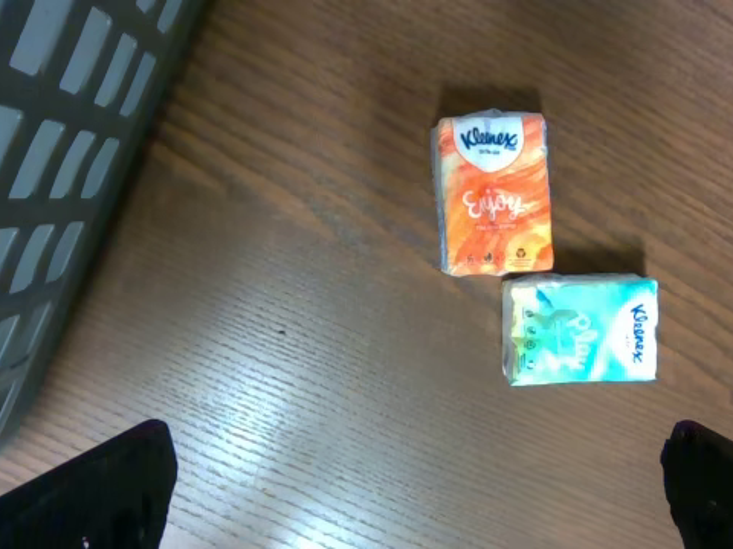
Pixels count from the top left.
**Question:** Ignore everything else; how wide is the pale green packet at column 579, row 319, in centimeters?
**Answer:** 5.1 cm

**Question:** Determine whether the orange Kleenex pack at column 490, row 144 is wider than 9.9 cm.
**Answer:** no

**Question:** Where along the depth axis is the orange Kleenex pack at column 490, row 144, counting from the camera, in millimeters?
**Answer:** 229 mm

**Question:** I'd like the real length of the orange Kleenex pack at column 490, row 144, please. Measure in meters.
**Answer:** 0.076 m

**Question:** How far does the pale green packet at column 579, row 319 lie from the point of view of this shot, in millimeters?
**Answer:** 237 mm

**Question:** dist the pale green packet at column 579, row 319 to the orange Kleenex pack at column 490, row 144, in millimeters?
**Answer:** 93 mm

